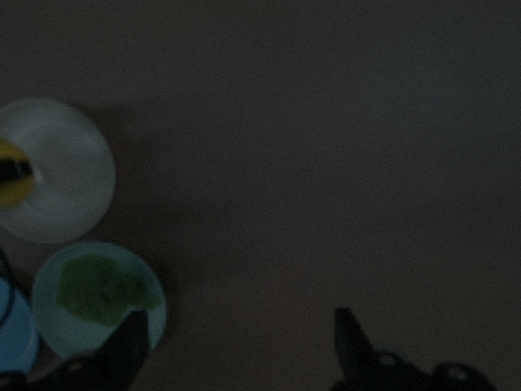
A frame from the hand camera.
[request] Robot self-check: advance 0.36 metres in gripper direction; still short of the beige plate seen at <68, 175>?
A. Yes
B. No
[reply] B. No
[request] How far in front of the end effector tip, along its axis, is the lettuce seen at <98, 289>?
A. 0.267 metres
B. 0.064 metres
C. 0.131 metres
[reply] A. 0.267 metres
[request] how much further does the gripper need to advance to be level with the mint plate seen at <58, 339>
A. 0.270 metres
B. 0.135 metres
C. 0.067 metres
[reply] A. 0.270 metres
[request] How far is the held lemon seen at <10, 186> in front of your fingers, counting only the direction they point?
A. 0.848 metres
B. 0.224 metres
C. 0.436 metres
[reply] B. 0.224 metres
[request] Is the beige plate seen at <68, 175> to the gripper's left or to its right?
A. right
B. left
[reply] B. left
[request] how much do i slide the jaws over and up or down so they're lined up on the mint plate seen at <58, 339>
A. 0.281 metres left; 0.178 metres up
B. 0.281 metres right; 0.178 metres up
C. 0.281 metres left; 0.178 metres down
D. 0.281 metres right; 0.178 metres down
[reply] C. 0.281 metres left; 0.178 metres down
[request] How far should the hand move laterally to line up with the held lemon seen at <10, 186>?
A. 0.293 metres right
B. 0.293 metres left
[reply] B. 0.293 metres left
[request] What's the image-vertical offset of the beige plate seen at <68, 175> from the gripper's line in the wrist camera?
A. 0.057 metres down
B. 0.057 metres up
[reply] B. 0.057 metres up
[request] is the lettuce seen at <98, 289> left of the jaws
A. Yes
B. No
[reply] A. Yes
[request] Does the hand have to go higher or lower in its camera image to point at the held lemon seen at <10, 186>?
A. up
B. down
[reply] A. up
